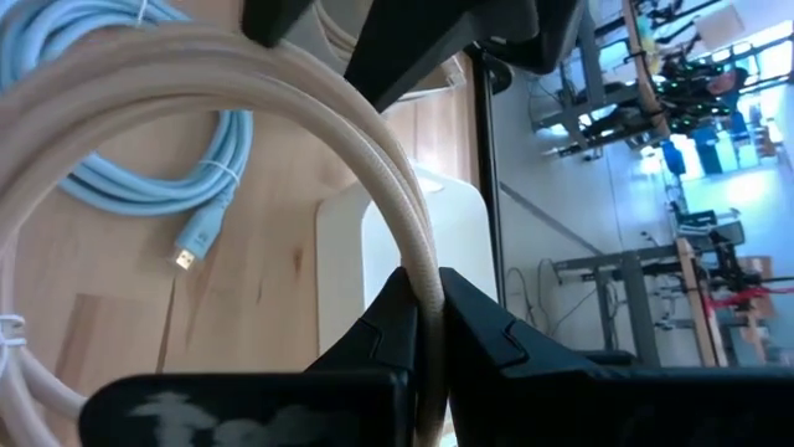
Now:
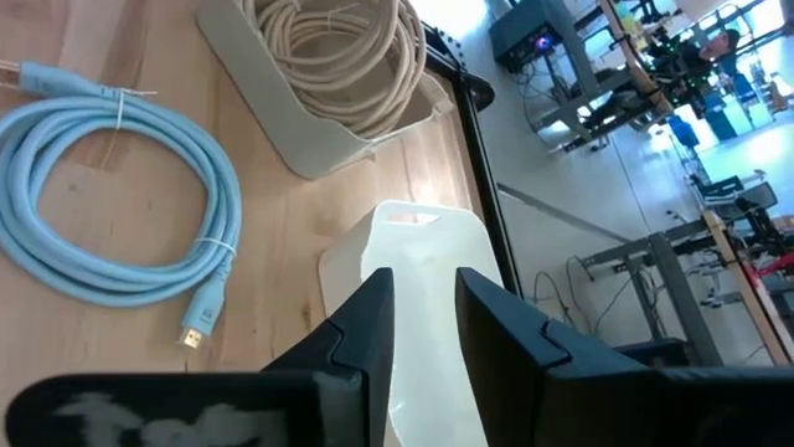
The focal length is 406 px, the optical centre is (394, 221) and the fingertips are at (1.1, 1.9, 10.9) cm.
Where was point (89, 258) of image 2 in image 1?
[93, 156]
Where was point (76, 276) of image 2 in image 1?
[76, 172]
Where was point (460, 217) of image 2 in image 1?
[464, 191]
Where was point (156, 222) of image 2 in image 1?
[164, 135]
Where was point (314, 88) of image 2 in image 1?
[342, 30]
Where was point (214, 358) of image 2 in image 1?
[202, 282]
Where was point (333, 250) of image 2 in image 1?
[333, 201]
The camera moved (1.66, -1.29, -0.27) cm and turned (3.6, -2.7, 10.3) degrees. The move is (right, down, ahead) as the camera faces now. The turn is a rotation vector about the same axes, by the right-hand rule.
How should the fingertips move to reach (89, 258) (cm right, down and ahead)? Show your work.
Match in image 1: (93, 156)
Lens distortion: small
With the camera's turn undone = (93, 156) rotated by (-3.6, 2.7, -10.3) degrees = (118, 235)
Parallax in x = 118 - 89 = 29 px
Pixels from centre = 118 - 394 = -276 px
Depth = (focal length · move right - pixels from centre · move ahead) / parallax = (406 · 1.66 - (-276) · (-0.27)) / 29 = (673.96 - 74.52) / 29 = 599.44 / 29 = 20.7 cm
Right of the camera ≈ -15.8 cm
Down from the camera ≈ 1.9 cm
Offset = (right, down, depth) - fingertips = (-15.8, 1.9, 20.7) - (1.1, 1.9, 10.9) = (-16.9, 0.0, 9.8) cm
Between the fingers? no
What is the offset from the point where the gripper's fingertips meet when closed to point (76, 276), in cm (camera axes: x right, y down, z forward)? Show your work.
Match in image 1: (76, 172)
Lens distortion: small
With the camera's turn undone = (76, 172) rotated by (-3.6, 2.7, -10.3) degrees = (105, 253)
Parallax in x = 105 - 76 = 29 px
Pixels from centre = 105 - 394 = -289 px
Depth = (focal length · move right - pixels from centre · move ahead) / parallax = (406 · 1.66 - (-289) · (-0.27)) / 29 = (673.96 - 78.03) / 29 = 595.93 / 29 = 20.5 cm
Right of the camera ≈ -16.3 cm
Down from the camera ≈ 2.8 cm
Offset = (right, down, depth) - fingertips = (-16.3, 2.8, 20.5) - (1.1, 1.9, 10.9) = (-17.4, 0.9, 9.6) cm
Between the fingers? no
